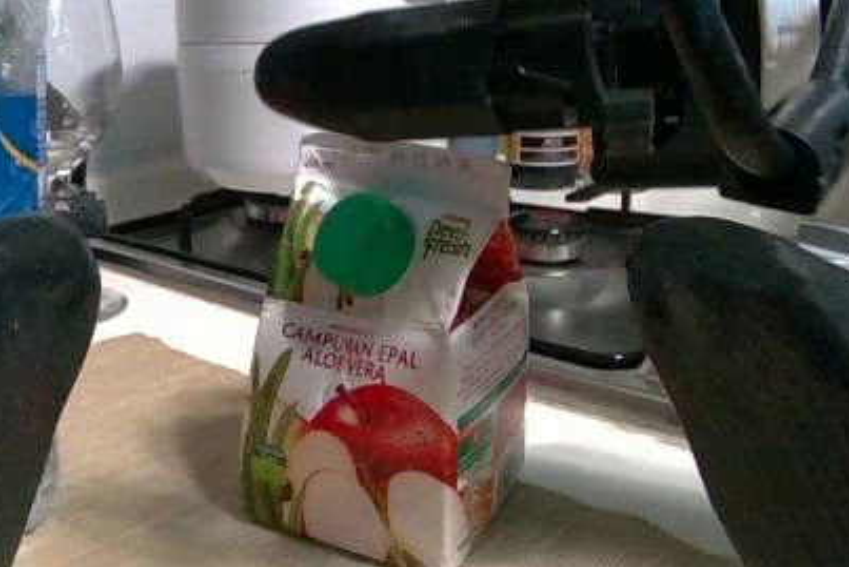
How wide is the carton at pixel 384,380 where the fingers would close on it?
3.0 inches

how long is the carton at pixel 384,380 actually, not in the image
4.4 inches

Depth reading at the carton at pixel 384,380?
8.7 inches

